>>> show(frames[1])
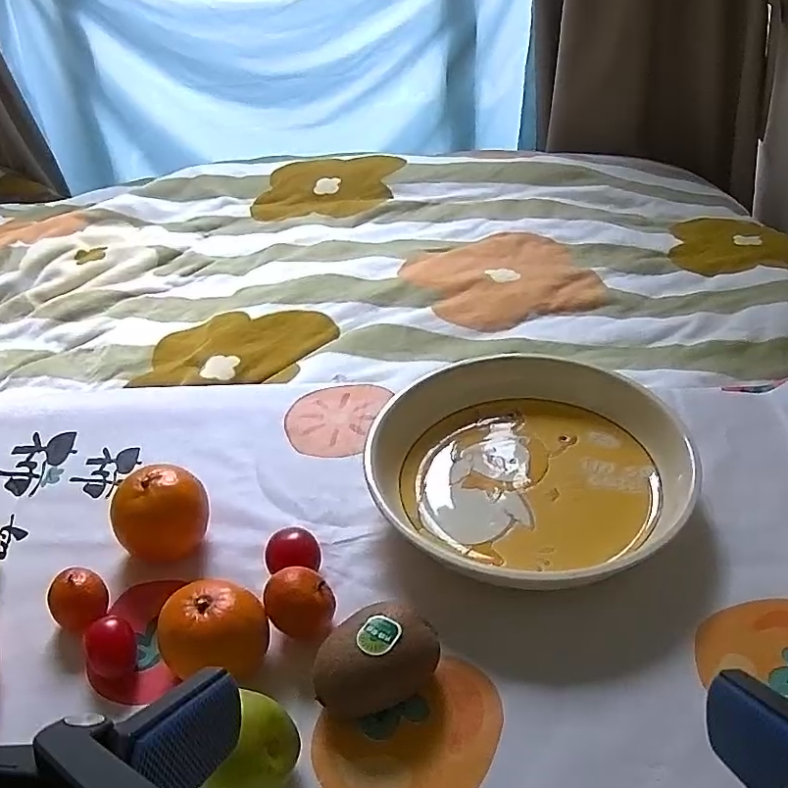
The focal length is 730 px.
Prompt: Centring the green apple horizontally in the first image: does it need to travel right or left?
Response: Right

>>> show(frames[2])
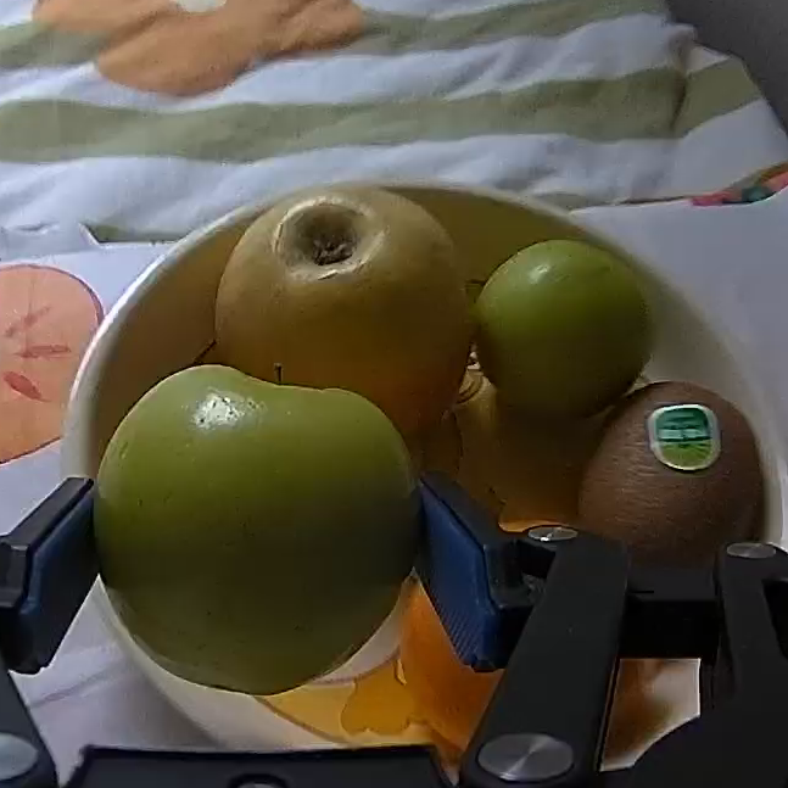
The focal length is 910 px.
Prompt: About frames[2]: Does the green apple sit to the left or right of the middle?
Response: Left

